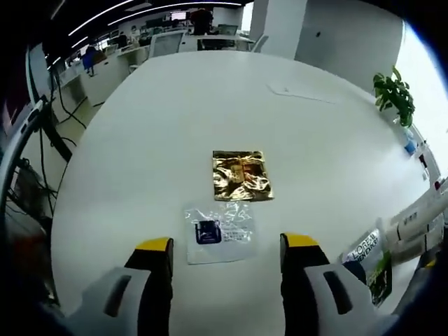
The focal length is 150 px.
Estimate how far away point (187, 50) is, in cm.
145.0
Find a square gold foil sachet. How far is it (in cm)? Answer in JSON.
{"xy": [240, 176], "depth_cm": 16.4}
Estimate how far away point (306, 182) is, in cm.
16.4
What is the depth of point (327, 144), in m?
0.21
